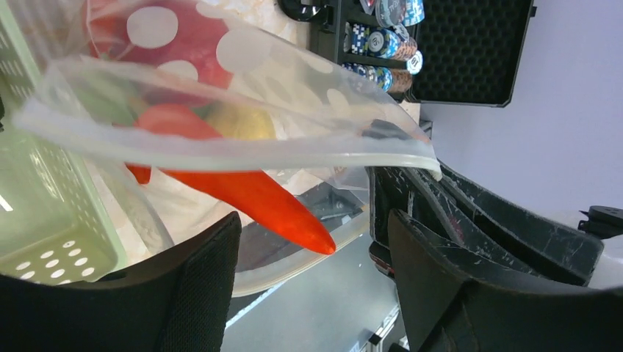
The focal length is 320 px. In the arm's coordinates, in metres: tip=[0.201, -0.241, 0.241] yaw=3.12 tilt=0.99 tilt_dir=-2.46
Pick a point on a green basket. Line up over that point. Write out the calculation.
Green basket: pixel (61, 248)
Going straight down, the gripper lands at: (130, 149)
Gap right in the picture ≈ -0.069 m
Gap up in the picture ≈ -0.066 m
Picture right, in the arm's axes = (cos(yaw), sin(yaw)) = (cos(3.12), sin(3.12)) = (-1.000, 0.022)
Picture up, in the arm's axes = (-sin(yaw), cos(yaw)) = (-0.022, -1.000)
Move = gap right * picture right + gap up * picture up = -0.069 * (-1.000, 0.022) + (-0.066) * (-0.022, -1.000) = (0.070, 0.064) m
New position = tip + move = (0.201, -0.241) + (0.070, 0.064) = (0.271, -0.177) m
Distance to move = sqrt(0.070^2 + 0.064^2) = 0.095 m
Lined up to begin with (within 0.02 m)? 0.095 >= 0.02, so no
